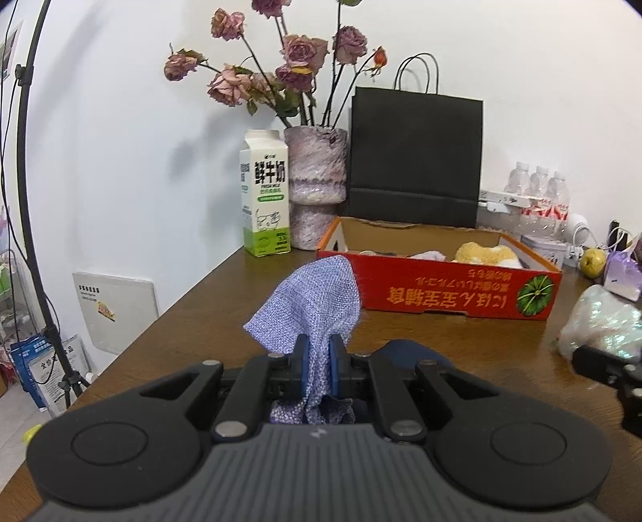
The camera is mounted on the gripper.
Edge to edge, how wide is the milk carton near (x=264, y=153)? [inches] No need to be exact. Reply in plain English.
Width-wise, the milk carton near (x=264, y=153) comes in at 3 inches.
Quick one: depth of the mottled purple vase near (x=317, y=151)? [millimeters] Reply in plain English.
The mottled purple vase near (x=317, y=151) has a depth from the camera of 515 millimeters.
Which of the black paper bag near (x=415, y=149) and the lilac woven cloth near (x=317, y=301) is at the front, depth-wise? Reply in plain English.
Between the lilac woven cloth near (x=317, y=301) and the black paper bag near (x=415, y=149), the nearer to the camera turns out to be the lilac woven cloth.
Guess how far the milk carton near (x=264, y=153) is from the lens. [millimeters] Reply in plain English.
Along the camera's viewing axis, the milk carton near (x=264, y=153) is 494 millimeters out.
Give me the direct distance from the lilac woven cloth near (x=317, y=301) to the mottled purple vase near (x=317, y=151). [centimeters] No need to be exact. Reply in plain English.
Straight-line distance, the lilac woven cloth near (x=317, y=301) to the mottled purple vase near (x=317, y=151): 41 centimeters.
